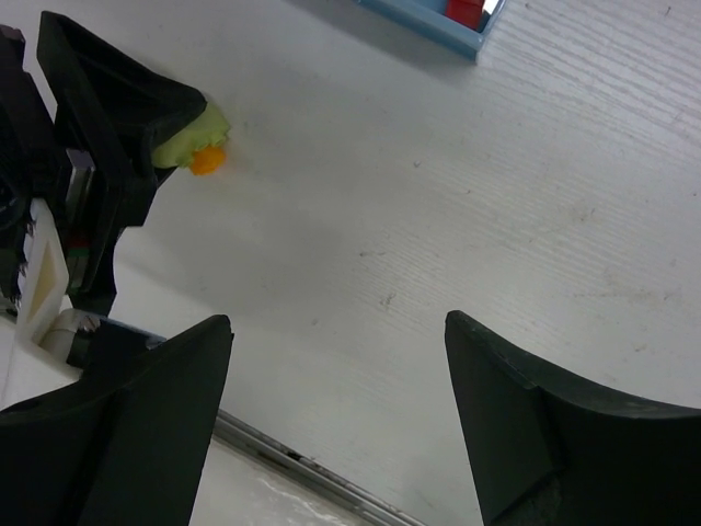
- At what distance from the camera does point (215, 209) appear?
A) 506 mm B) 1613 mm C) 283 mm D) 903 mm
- C) 283 mm
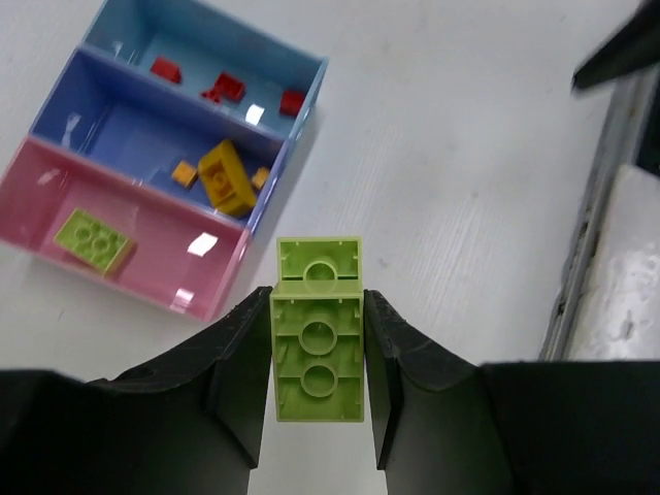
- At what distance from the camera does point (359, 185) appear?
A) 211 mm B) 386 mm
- B) 386 mm
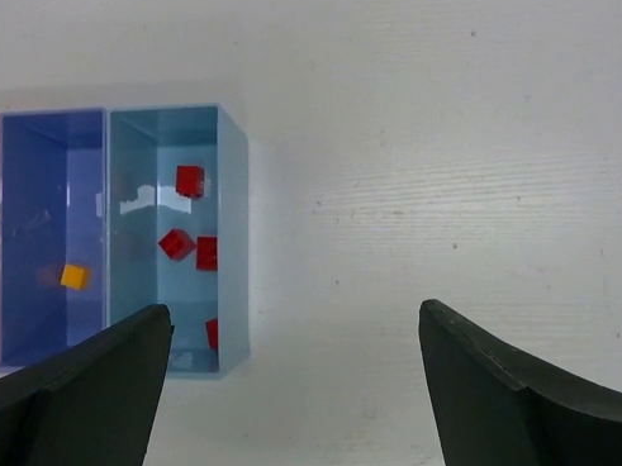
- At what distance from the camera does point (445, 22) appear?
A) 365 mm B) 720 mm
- A) 365 mm
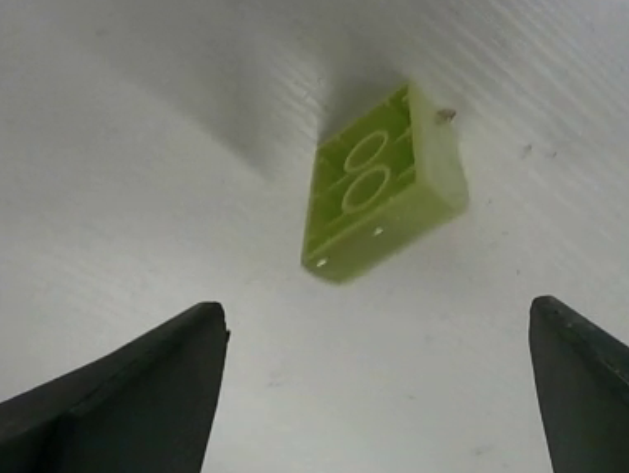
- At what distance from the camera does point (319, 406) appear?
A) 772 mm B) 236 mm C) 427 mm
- B) 236 mm
